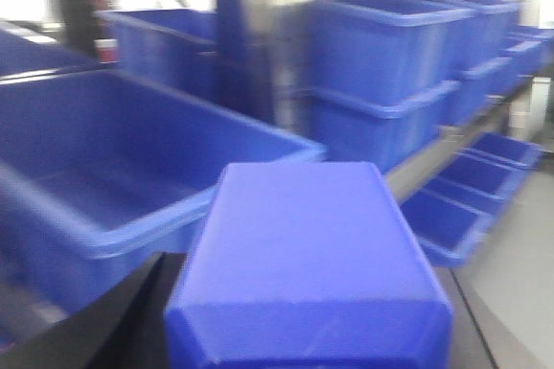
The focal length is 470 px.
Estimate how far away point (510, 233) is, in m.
2.182
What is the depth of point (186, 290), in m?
0.076
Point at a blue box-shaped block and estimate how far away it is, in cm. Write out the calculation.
Position in the image: (310, 316)
Endpoints: (170, 302), (447, 302)
Apparent size = 447 - 170 = 277 px
Actual size ≈ 4.3 cm
Distance = focal length × actual size / apparent size = 470 × 4.3 / 277 = 7.3 cm
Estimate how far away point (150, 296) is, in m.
0.102
